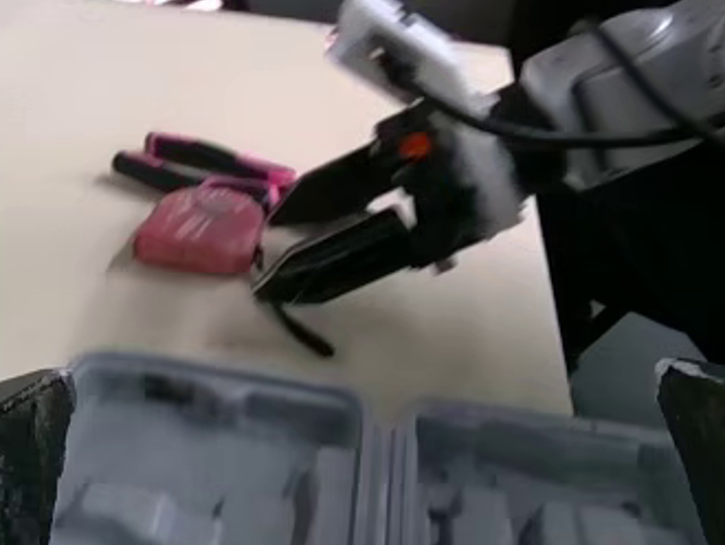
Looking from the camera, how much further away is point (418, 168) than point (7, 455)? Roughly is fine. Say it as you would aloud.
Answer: Eleven inches
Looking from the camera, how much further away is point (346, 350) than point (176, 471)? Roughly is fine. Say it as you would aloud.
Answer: Three inches
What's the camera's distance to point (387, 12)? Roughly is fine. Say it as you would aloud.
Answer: Thirteen inches
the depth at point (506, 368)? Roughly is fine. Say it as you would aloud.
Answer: Fifteen inches
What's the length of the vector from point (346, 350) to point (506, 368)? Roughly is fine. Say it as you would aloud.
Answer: Three inches
